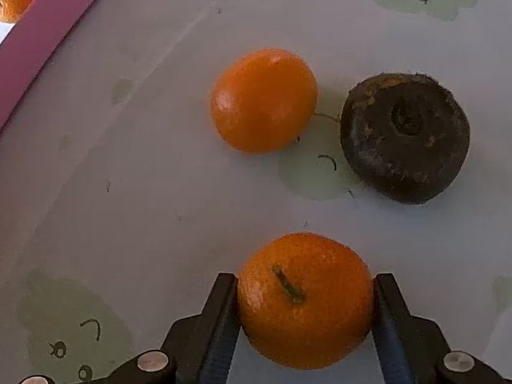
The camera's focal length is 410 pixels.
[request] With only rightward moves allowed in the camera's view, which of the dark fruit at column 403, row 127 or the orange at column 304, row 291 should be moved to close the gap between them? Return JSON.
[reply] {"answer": "the orange"}
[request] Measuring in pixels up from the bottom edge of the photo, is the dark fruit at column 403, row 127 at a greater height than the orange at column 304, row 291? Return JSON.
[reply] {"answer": "yes"}
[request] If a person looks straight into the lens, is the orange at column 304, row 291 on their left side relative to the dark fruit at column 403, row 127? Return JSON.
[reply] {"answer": "no"}
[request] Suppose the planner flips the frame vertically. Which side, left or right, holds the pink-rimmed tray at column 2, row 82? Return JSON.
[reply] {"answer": "left"}
